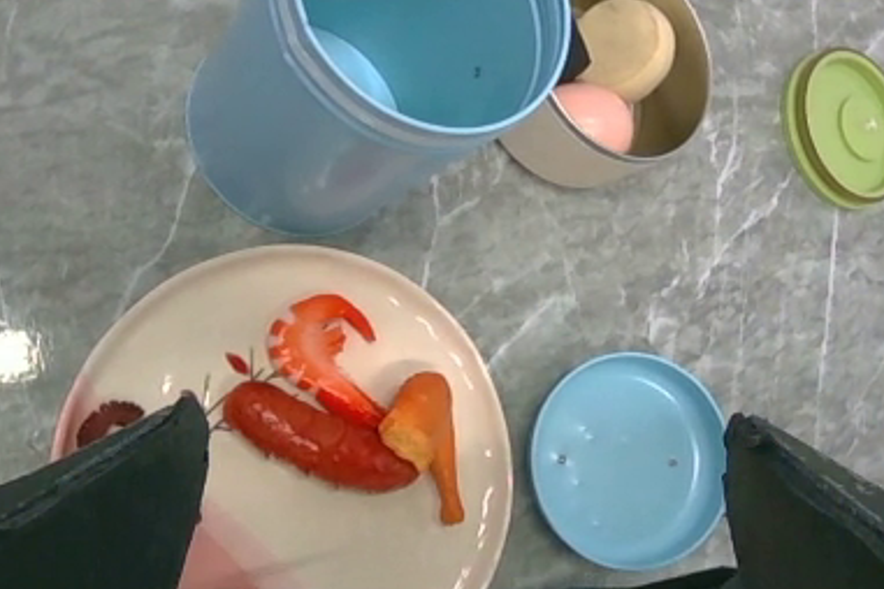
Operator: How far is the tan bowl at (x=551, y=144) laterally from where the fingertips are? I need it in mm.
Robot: 29 mm right to line up with the tan bowl at (x=551, y=144).
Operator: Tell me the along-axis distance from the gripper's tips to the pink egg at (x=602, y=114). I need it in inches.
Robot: 12.0 in ahead.
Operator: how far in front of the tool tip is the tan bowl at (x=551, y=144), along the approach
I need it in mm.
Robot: 286 mm ahead.
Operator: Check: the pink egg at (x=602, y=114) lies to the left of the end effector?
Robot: No
